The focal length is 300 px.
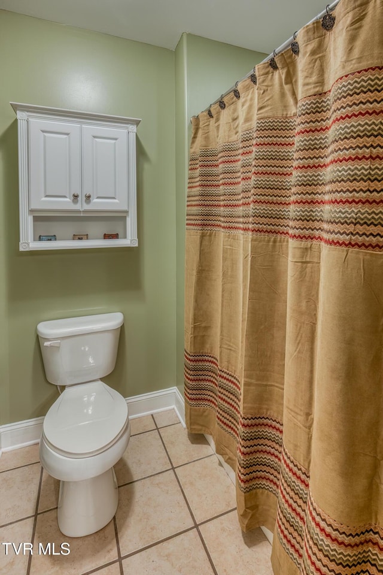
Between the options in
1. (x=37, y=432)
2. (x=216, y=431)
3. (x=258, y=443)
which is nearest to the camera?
(x=258, y=443)

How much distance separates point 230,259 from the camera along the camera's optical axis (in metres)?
1.42

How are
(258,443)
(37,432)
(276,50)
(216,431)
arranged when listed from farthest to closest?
(37,432) > (216,431) > (258,443) > (276,50)

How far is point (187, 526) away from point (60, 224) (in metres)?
1.69

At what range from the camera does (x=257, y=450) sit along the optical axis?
1182 mm

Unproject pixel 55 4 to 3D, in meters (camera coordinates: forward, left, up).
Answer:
(1.56, 0.70, 1.46)

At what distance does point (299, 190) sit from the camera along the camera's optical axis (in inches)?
34.9

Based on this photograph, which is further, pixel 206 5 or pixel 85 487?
pixel 206 5

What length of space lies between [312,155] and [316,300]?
0.42m

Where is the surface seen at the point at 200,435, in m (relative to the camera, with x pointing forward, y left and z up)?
(1.92, -0.06, -0.94)

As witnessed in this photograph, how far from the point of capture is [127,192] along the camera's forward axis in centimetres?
175

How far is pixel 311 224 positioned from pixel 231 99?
0.82 m

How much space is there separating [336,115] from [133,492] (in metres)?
1.78

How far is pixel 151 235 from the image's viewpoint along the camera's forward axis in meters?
2.02

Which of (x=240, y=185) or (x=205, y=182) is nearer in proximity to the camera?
(x=240, y=185)

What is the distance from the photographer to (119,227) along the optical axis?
191 centimetres

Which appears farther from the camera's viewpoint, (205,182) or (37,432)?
(37,432)

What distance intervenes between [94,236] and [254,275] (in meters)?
1.16

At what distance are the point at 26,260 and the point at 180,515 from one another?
5.08 ft

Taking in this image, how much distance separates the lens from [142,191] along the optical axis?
6.43 feet

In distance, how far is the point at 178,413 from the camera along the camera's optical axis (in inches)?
84.4

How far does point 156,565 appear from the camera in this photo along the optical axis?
1.20 m

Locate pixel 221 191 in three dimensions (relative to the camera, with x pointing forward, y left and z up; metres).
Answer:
(1.46, -0.15, 0.47)
